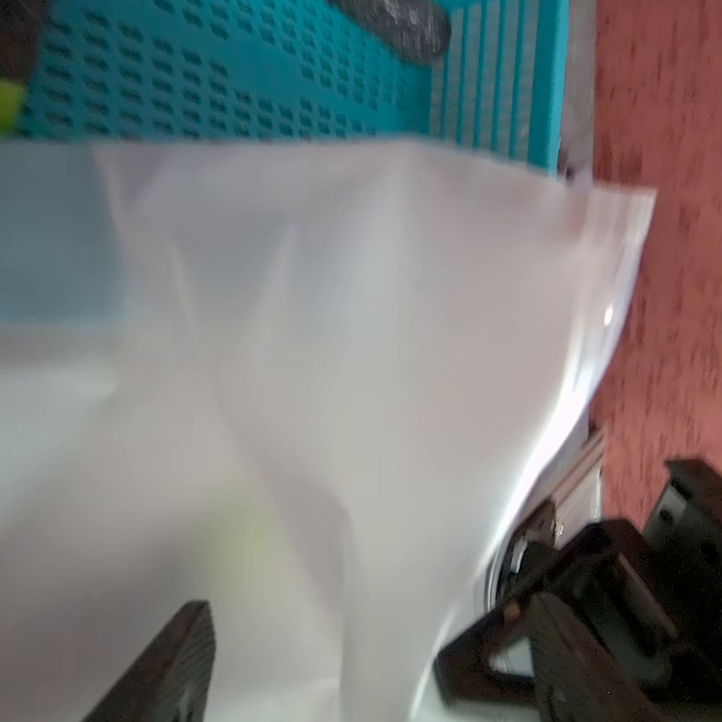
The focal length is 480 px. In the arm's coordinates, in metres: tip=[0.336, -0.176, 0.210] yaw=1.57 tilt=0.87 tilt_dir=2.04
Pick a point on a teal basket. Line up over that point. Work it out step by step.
Teal basket: pixel (198, 42)
Spot straight below the gripper: (75, 429)
Error right in the picture ≈ 0.069 m
Error up in the picture ≈ 0.183 m
Picture right, in the arm's axes = (cos(yaw), sin(yaw)) = (cos(1.57), sin(1.57)) = (0.001, 1.000)
Picture up, in the arm's axes = (-sin(yaw), cos(yaw)) = (-1.000, 0.001)
Move = error right × picture right + error up × picture up = 0.069 × (0.001, 1.000) + 0.183 × (-1.000, 0.001) = (-0.183, 0.069) m
Target = tip + move = (0.336, -0.176) + (-0.183, 0.069) = (0.153, -0.107) m
Distance to move = √((-0.183)² + 0.069²) = 0.196 m
Lined up to begin with (within 0.02 m)? 0.196 ≥ 0.02, so no
